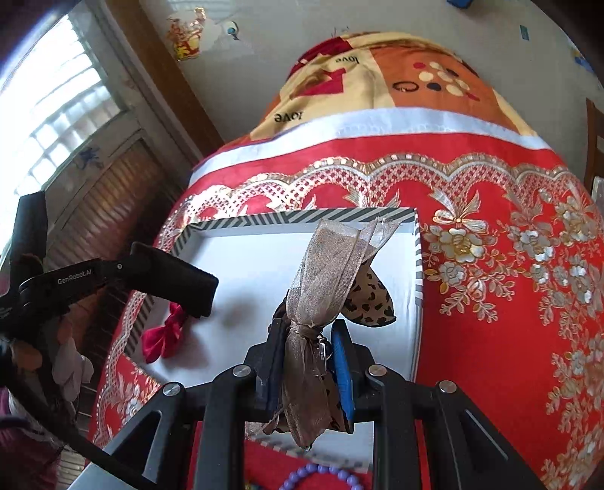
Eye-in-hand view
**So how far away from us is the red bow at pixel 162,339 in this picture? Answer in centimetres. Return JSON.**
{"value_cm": 22.8}

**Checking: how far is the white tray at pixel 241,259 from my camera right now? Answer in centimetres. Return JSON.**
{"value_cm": 29.5}

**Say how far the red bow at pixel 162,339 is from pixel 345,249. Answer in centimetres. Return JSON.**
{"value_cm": 23.5}

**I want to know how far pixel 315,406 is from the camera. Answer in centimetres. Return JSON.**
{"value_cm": 9.5}

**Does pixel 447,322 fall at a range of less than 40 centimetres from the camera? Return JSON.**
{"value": true}

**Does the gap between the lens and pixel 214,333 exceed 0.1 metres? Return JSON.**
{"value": true}

